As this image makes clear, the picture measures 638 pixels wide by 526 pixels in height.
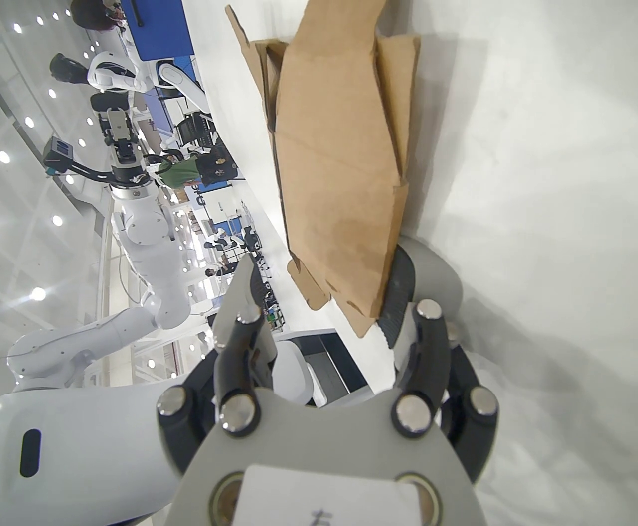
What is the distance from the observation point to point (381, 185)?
83 millimetres

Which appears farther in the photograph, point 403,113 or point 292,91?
point 292,91

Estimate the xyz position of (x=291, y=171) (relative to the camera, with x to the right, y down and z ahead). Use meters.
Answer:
(-0.020, -0.041, 0.124)

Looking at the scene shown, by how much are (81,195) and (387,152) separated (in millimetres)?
7370

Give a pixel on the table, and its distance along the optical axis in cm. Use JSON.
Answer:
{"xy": [523, 148], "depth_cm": 5.8}

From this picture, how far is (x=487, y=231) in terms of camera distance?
7.3 cm

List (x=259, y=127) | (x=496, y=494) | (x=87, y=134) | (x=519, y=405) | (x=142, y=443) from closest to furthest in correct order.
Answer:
(x=519, y=405) → (x=496, y=494) → (x=259, y=127) → (x=142, y=443) → (x=87, y=134)

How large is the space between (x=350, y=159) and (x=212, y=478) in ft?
0.32

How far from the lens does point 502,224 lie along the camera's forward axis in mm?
68

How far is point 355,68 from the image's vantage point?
0.07m

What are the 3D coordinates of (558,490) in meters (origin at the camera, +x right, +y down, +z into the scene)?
(0.083, 0.089, 0.076)

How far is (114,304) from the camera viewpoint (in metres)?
4.66

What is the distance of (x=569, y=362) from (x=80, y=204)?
7.43 m

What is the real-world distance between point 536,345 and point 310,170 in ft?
0.34

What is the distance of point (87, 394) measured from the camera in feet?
1.24

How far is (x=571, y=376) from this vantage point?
64 mm

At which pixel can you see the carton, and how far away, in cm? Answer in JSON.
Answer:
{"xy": [338, 175], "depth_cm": 9.7}

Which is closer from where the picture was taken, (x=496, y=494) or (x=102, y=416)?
(x=496, y=494)

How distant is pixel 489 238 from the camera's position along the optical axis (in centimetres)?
7.3
